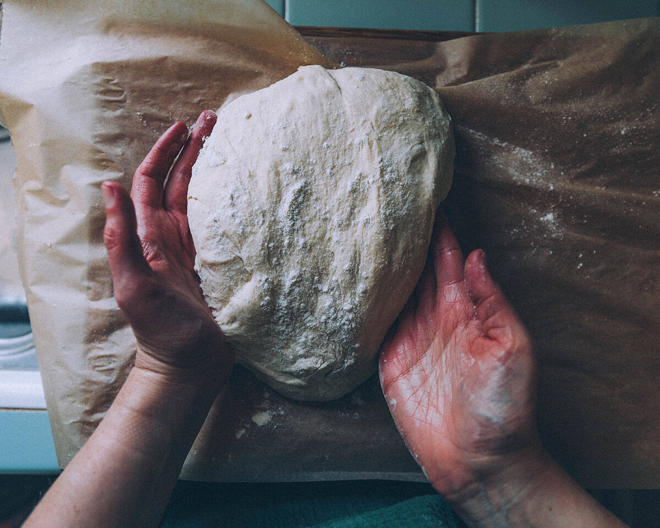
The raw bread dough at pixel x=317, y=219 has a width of 0.16 m.
